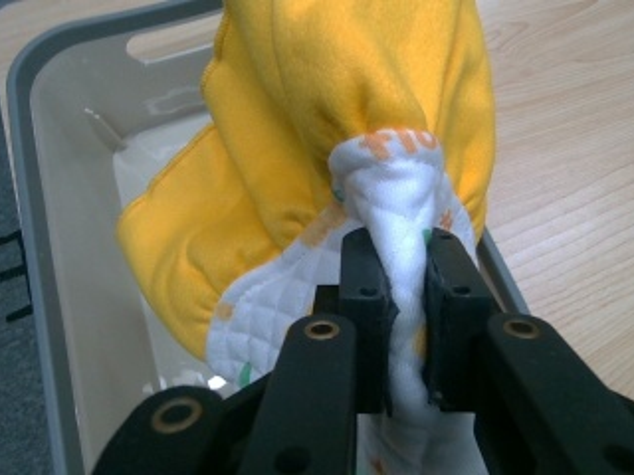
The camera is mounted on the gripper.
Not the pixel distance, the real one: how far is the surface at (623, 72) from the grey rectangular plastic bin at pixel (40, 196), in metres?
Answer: Roughly 0.407 m
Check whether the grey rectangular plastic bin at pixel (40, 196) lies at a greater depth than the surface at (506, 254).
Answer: No
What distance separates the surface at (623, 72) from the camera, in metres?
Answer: Roughly 0.321 m
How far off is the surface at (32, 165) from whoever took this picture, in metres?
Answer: Roughly 0.220 m
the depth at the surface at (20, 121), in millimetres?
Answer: Roughly 226 mm
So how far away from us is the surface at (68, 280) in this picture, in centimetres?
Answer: Roughly 21.3 cm
